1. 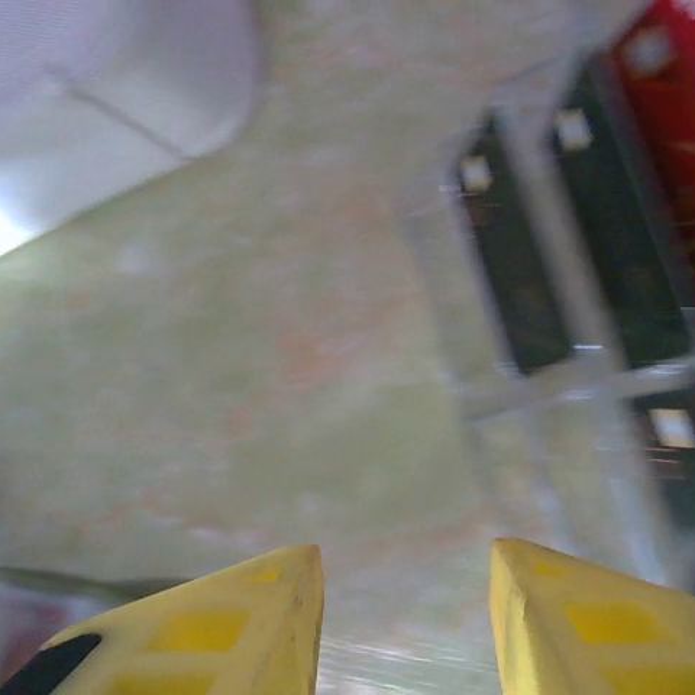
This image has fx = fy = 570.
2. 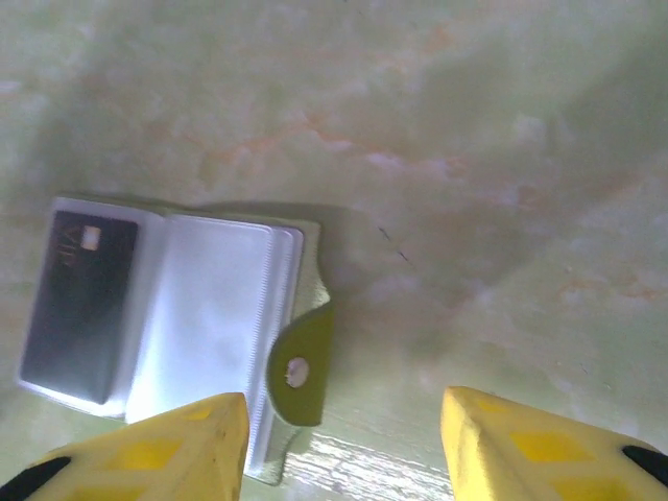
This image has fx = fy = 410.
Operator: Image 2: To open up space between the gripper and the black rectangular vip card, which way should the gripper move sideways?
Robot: right
